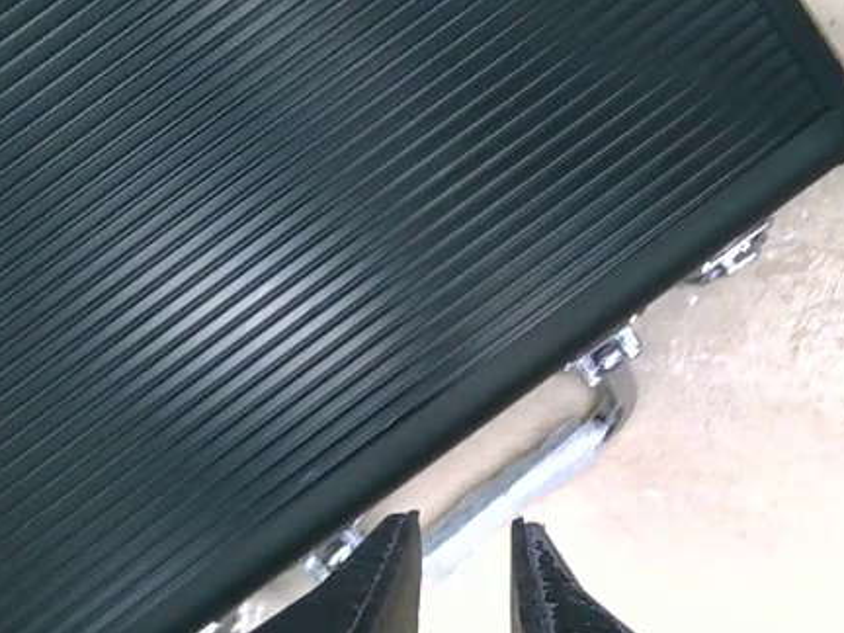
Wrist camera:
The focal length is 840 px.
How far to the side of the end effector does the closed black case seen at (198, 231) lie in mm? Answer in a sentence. Centering the tool tip on the closed black case seen at (198, 231) calls for a sideways translation of 72 millimetres to the left.
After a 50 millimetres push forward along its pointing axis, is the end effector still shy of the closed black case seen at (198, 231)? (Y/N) Y
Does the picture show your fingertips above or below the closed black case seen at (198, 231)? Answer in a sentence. In the picture, the fingertips are below the closed black case seen at (198, 231).
